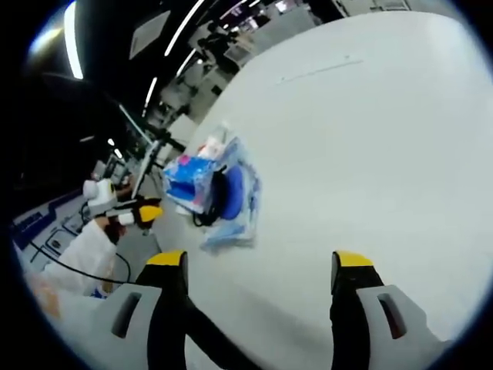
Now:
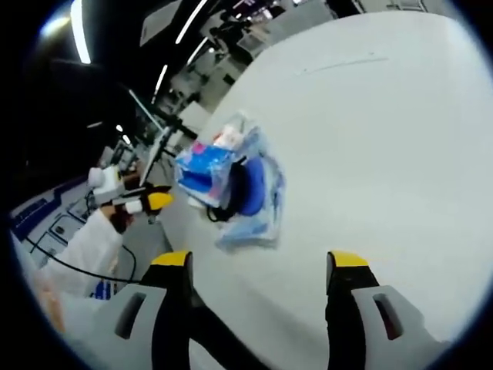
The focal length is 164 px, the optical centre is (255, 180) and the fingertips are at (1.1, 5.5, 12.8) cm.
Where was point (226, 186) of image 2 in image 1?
[208, 193]
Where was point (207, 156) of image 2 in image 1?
[191, 166]
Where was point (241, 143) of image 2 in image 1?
[223, 153]
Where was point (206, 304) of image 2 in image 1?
[196, 306]
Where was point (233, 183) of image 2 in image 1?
[214, 190]
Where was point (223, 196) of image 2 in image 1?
[205, 202]
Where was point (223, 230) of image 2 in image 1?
[207, 233]
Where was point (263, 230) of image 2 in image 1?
[241, 231]
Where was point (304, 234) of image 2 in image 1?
[278, 233]
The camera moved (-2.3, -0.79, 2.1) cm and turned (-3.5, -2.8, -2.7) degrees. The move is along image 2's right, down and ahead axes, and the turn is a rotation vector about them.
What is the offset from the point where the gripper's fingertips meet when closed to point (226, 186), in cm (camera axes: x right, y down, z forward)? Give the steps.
Same point in image 1: (208, 193)
Lens distortion: too large to triangulate
Estimated depth ≈ 26.8 cm
Right of the camera = (x - centre x) × depth / focal length = (226 - 255) × 26.8 / 164 = -4.7 cm
Down from the camera = (y - centre y) × depth / focal length = (186 - 180) × 26.8 / 164 = 1.0 cm
Offset = (right, down, depth) - fingertips = (-4.7, 1.0, 26.8) - (1.1, 5.5, 12.8) = (-5.8, -4.5, 14.0) cm
Between the fingers? no
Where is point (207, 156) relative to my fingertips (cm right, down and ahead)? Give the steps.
Same point in image 1: (191, 166)
Lens distortion: small
With the camera's turn undone = (191, 166) rotated by (3.5, 2.8, 2.7) degrees = (201, 153)
Parallax in x = 201 - 207 = -6 px, too small to triangulate
Estimated depth ≈ 30.8 cm
Right of the camera ≈ -9.4 cm
Down from the camera ≈ -4.7 cm
Offset = (right, down, depth) - fingertips = (-9.4, -4.7, 30.8) - (1.1, 5.5, 12.8) = (-10.5, -10.2, 18.0) cm
Between the fingers? no
